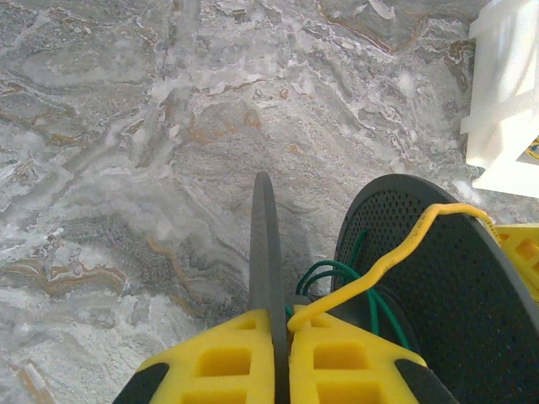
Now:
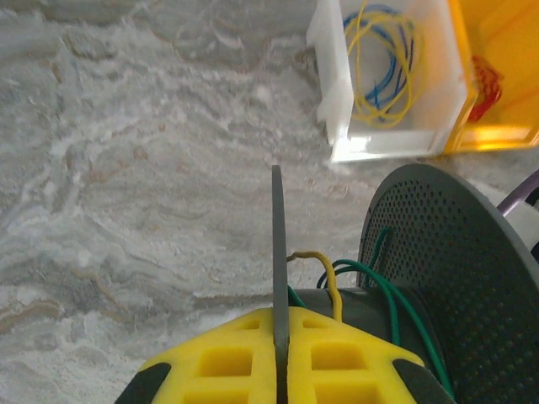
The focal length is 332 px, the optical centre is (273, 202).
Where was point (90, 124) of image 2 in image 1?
[201, 70]
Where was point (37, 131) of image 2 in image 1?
[138, 62]
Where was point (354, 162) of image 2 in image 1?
[488, 190]
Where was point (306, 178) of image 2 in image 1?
hidden
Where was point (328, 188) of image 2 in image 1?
hidden
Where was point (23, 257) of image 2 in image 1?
[94, 212]
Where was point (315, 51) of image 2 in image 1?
[476, 47]
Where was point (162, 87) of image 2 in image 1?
[293, 44]
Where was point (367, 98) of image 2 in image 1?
hidden
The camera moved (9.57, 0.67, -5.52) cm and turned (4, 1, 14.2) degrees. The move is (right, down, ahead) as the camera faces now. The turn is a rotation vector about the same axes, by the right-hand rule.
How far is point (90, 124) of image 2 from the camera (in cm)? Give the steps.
In image 1: (201, 70)
Lens distortion: small
With the camera's turn undone = (201, 70) rotated by (-4, -1, -14.2) degrees = (170, 117)
Shift in x = 170 - 90 = 80 px
Pixels from centre = 170 - 273 = -103 px
Depth = (focal length * move right - pixels from centre * move ahead) / shift = (332 * 9.57 - (-103) * (-5.52)) / 80 = (3177.24 - 568.56) / 80 = 2608.68 / 80 = 32.6 cm
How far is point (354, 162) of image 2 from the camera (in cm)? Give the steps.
In image 1: (488, 190)
Lens distortion: small
With the camera's turn undone = (488, 190) rotated by (-4, -1, -14.2) degrees = (472, 162)
Shift in x = 472 - 354 = 118 px
Pixels from centre = 472 - 273 = 199 px
Depth = (focal length * move right - pixels from centre * move ahead) / shift = (332 * 9.57 - 199 * (-5.52)) / 118 = (3177.24 - (-1098.48)) / 118 = 4275.72 / 118 = 36.2 cm
